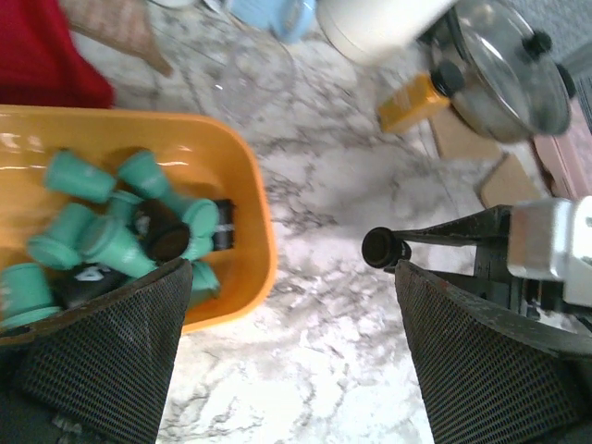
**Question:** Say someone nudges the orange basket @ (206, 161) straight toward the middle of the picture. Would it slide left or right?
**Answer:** Right.

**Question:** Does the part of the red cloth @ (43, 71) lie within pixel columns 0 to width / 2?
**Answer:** Yes.

